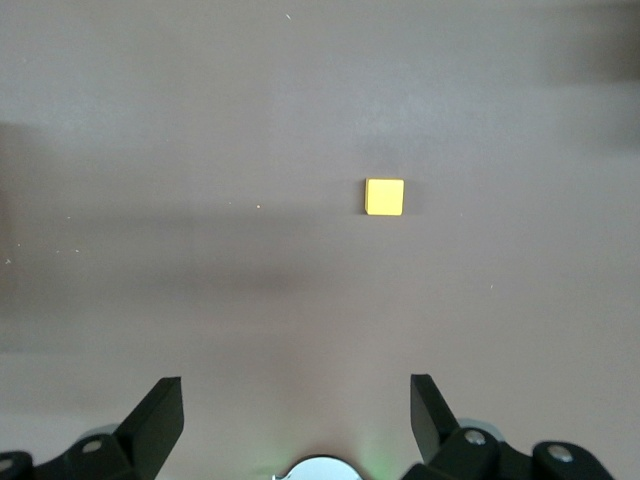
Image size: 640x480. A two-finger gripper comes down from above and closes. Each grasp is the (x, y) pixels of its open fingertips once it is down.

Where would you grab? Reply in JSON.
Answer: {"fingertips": [[359, 195], [406, 195]]}

